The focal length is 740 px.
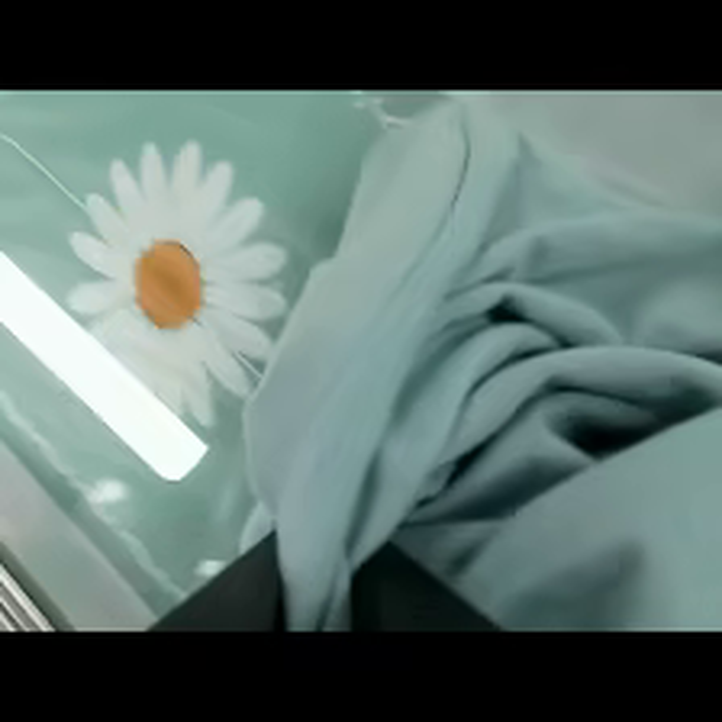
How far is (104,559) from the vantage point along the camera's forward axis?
39.0 centimetres

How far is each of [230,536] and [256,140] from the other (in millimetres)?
179

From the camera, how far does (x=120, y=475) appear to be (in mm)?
378

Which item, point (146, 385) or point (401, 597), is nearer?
point (401, 597)

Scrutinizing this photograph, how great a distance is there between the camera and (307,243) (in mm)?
308

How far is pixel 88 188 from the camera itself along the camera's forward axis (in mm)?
363

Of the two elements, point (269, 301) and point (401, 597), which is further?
point (269, 301)

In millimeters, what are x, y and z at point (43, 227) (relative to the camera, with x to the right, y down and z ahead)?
(-139, -90, 381)

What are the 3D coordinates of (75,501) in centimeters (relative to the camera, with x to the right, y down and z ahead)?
(-12.7, 5.4, 39.6)

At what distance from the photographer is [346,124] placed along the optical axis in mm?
294

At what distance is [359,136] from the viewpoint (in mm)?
291

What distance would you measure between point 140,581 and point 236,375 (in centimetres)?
12.7

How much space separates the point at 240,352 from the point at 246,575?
0.19 metres

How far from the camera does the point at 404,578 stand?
15.5 cm

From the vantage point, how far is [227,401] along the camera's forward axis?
339mm

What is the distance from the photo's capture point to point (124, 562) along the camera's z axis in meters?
0.39

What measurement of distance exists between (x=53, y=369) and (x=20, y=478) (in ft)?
0.22

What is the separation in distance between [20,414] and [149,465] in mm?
91

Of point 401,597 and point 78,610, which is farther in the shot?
point 78,610

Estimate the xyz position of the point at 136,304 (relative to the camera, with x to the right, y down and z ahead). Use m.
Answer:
(-0.086, -0.047, 0.358)
